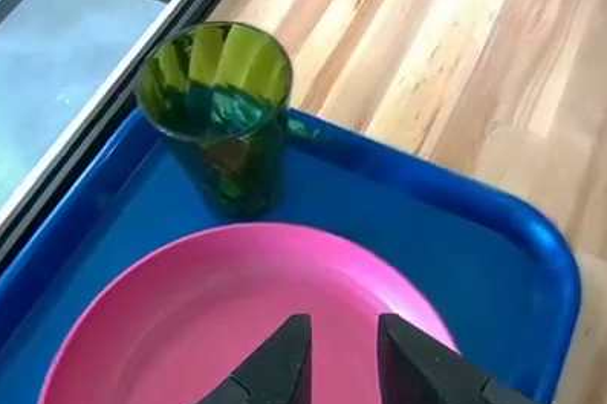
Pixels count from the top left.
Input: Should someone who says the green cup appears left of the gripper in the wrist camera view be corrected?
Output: No.
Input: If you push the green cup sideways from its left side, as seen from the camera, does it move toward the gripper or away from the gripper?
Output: Toward the gripper.
